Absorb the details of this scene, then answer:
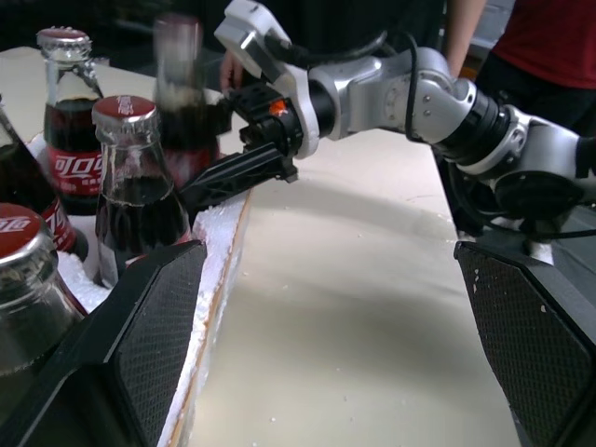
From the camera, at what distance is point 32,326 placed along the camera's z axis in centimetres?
10.4

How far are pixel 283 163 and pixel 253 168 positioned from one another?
0.083 feet

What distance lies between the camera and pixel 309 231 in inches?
16.22

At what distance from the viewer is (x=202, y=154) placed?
0.845ft

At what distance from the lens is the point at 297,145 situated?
0.27 metres

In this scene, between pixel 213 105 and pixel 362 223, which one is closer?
pixel 213 105

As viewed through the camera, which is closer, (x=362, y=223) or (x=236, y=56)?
(x=236, y=56)

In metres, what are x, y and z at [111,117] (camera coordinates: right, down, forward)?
(-0.083, -0.048, 0.163)

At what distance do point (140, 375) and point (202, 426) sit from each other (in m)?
0.20

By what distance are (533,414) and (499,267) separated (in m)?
0.03

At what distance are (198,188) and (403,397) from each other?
0.699ft

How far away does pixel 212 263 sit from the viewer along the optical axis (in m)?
0.22

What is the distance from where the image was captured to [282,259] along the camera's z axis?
369 millimetres

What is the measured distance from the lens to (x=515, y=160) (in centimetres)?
30.3

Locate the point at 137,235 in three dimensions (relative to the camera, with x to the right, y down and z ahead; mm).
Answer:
(-84, 5, 192)

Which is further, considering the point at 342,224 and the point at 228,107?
the point at 342,224

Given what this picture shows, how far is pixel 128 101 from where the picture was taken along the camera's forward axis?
17.5 centimetres

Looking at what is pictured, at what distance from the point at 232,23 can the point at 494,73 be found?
3.319 ft

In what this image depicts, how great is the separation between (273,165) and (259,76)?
75mm

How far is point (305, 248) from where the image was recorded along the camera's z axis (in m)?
0.39

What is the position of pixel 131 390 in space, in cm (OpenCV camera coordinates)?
(-2.8, 2.7, 6.0)
